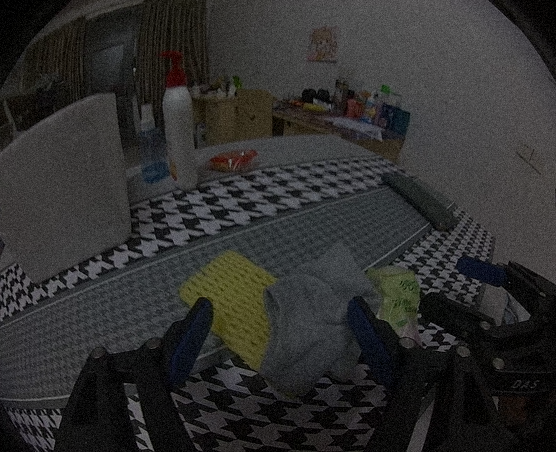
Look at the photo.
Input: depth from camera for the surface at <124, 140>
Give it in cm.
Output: 261.5 cm
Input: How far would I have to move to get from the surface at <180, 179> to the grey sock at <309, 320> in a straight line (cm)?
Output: 24.8 cm
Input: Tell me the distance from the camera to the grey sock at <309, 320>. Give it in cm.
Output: 12.7 cm
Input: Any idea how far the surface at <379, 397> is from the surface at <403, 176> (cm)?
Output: 40.2 cm
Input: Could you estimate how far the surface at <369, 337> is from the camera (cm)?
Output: 8.2 cm
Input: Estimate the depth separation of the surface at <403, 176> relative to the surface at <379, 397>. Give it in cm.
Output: 26.2 cm
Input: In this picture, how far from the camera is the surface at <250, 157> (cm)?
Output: 32.7 cm
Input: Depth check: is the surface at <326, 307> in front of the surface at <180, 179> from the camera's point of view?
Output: Yes
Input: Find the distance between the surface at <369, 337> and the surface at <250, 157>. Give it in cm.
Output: 31.5 cm
